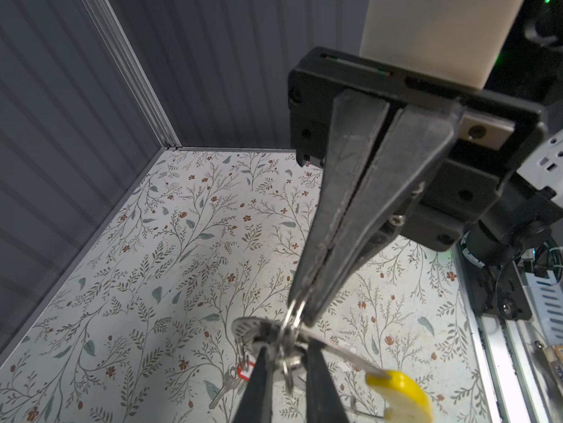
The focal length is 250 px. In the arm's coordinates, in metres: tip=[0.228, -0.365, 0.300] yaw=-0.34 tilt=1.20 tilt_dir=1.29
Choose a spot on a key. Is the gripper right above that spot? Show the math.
Key: at (232, 381)
Going straight down, the gripper lands at: (286, 362)
Offset right in the picture ≈ -0.120 m
Offset up in the picture ≈ 0.048 m, ignoring height (the point only appears below the landing spot because of the viewpoint)
Picture right, in the arm's axes = (cos(yaw), sin(yaw)) = (cos(-0.34), sin(-0.34)) = (0.943, -0.333)
Picture up, in the arm's axes = (-sin(yaw), cos(yaw)) = (0.333, 0.943)
Move = offset right * picture right + offset up * picture up = -0.120 * (0.943, -0.333) + 0.048 * (0.333, 0.943) = (-0.097, 0.085) m
Target = tip + move = (0.228, -0.365) + (-0.097, 0.085) = (0.131, -0.280) m
Distance to move = sqrt((-0.097)^2 + 0.085^2) = 0.129 m
Lined up (within 0.02 m)? 0.129 >= 0.02, so no
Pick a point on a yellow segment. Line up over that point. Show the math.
Yellow segment: at (405, 389)
Going straight down, the gripper lands at: (286, 362)
Offset right in the picture ≈ 0.043 m
Offset up in the picture ≈ -0.008 m
Picture right, in the arm's axes = (cos(yaw), sin(yaw)) = (cos(-0.34), sin(-0.34)) = (0.943, -0.333)
Picture up, in the arm's axes = (-sin(yaw), cos(yaw)) = (0.333, 0.943)
Move = offset right * picture right + offset up * picture up = 0.043 * (0.943, -0.333) + (-0.008) * (0.333, 0.943) = (0.038, -0.022) m
Target = tip + move = (0.228, -0.365) + (0.038, -0.022) = (0.266, -0.387) m
Distance to move = sqrt(0.038^2 + (-0.022)^2) = 0.044 m
Already lined up (within 0.02 m)? 0.044 >= 0.02, so no
